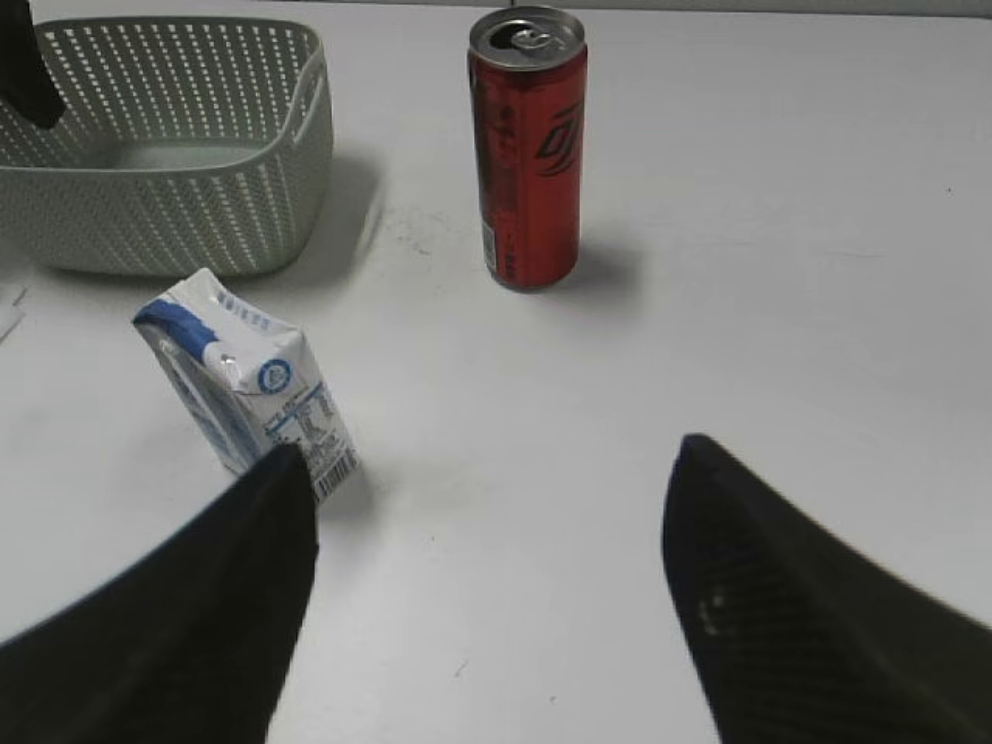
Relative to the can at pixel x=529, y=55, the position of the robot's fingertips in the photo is lower.
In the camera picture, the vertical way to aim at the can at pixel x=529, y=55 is up.
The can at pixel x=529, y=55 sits 32.4 cm from the camera.
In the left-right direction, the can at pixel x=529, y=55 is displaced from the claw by 2.1 cm right.
